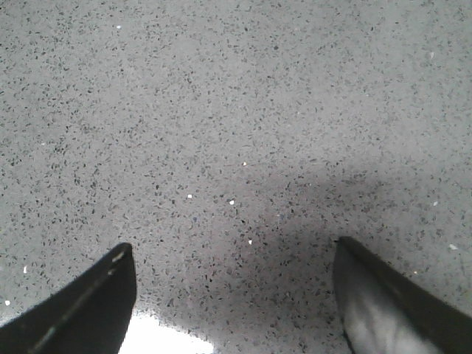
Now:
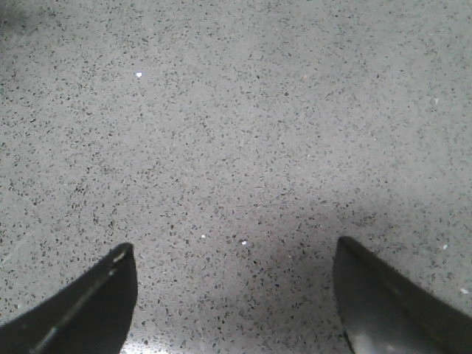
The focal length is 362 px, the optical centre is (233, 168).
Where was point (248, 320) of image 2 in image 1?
[236, 278]
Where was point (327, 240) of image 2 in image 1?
[317, 199]
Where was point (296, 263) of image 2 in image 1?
[284, 222]
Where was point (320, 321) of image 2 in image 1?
[308, 278]
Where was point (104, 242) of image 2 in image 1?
[86, 203]
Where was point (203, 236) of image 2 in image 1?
[189, 196]
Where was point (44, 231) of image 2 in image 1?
[23, 193]
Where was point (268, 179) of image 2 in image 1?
[257, 138]
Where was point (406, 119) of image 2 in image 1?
[400, 73]
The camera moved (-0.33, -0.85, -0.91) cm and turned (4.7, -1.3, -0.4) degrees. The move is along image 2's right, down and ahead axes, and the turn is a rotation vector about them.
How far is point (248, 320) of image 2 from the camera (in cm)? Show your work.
Same point in image 1: (236, 278)
Lens distortion: small
Without the rotation = (236, 278) rotated by (-4.7, 1.3, 0.4) degrees = (244, 311)
Parallax in y = 311 - 320 = -9 px, too small to triangulate
Depth ~ 22.9 cm
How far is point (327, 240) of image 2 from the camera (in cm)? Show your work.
Same point in image 1: (317, 199)
Lens distortion: small
Without the rotation = (317, 199) rotated by (-4.7, 1.3, 0.4) degrees = (326, 230)
Parallax in y = 230 - 240 = -10 px
Pixels from centre = 230 - 168 = 62 px
Depth = (focal length * move down - pixels from centre * move ahead) / parallax = (362 * (-0.85) - 62 * (-0.91)) / (-10) = (-307.7 - (-56.42)) / (-10) = -251.28 / (-10) = 25.1 cm
